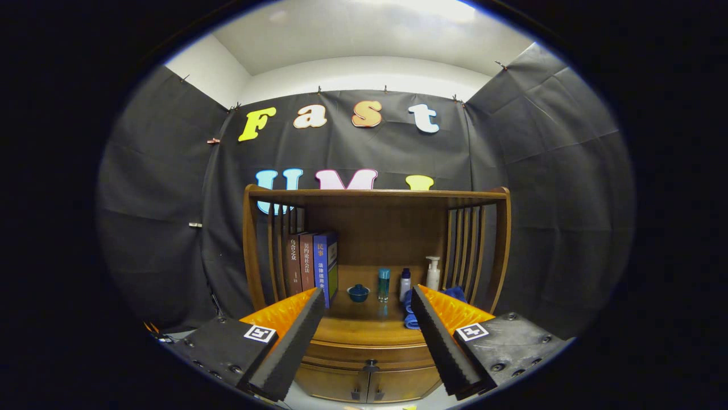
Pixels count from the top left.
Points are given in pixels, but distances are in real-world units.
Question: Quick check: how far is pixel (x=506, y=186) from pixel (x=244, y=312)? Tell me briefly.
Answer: Close to 205.3 cm.

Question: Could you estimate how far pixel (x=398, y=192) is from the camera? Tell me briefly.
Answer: Depth: 33.0 cm.

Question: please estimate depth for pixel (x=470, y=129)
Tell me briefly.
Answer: Looks like 124.0 cm.

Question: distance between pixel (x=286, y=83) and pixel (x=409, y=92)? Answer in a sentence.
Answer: The distance is about 126.2 cm.

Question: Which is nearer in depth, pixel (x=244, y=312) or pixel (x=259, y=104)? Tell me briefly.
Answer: Going with pixel (x=244, y=312).

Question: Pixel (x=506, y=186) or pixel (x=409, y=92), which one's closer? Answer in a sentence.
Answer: Pixel (x=506, y=186) sits closer.

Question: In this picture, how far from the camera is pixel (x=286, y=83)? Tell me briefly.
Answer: Estimated at 134.1 cm.

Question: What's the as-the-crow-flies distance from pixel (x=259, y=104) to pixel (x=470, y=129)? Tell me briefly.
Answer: About 185.1 cm apart.

